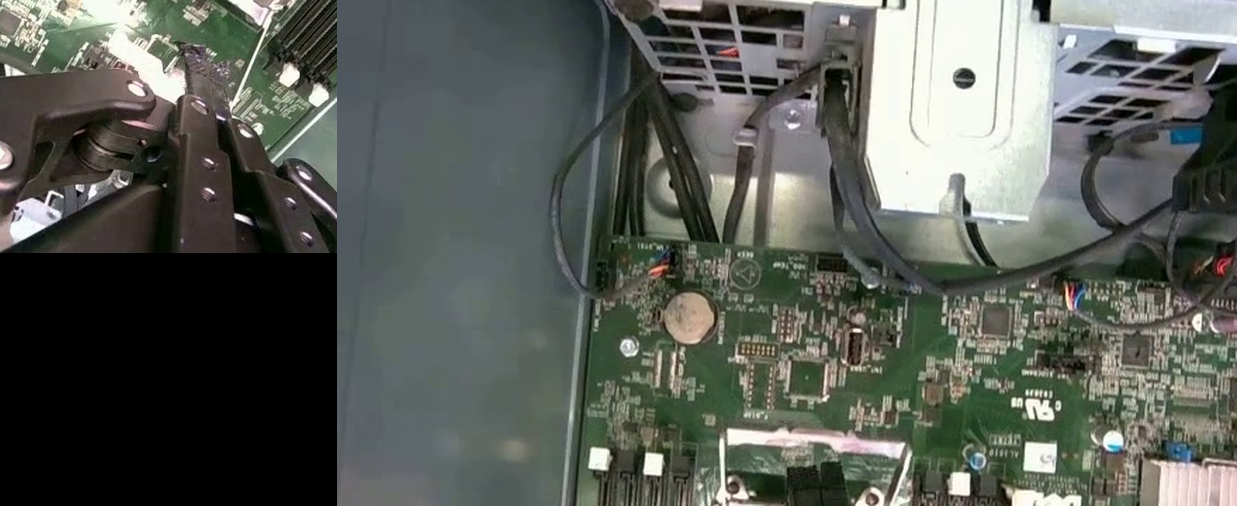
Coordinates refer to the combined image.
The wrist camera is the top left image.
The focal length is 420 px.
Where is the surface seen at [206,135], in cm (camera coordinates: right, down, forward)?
(1.0, 0.2, 10.9)

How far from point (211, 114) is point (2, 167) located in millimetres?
69

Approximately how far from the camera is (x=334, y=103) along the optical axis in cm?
22.8

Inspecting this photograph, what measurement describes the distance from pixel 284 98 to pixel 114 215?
0.586 ft

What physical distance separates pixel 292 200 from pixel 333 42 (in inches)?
5.53

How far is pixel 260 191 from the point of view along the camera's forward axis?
3.89 inches

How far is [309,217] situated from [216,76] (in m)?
0.08

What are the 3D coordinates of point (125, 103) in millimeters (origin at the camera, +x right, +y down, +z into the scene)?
(-11, -6, 109)

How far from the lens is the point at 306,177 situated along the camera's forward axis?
0.394 ft

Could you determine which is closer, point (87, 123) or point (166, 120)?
point (87, 123)

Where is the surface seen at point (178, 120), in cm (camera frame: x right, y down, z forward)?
(0.3, -0.2, 11.3)

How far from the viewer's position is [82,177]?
0.354ft

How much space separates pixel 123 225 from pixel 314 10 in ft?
0.55

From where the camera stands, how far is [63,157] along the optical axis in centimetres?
10.8

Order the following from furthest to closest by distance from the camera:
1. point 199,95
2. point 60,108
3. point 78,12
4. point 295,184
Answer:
point 78,12 > point 199,95 > point 295,184 > point 60,108

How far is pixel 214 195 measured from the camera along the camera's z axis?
8.5 cm

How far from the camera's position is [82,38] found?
215 mm

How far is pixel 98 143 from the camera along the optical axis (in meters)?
0.11

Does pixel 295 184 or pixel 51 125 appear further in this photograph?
pixel 295 184

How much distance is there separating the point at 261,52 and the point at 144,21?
6.3 cm

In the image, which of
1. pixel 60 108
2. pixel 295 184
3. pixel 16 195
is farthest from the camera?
pixel 295 184

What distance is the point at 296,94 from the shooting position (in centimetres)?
21.3

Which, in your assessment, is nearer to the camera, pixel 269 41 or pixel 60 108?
pixel 60 108
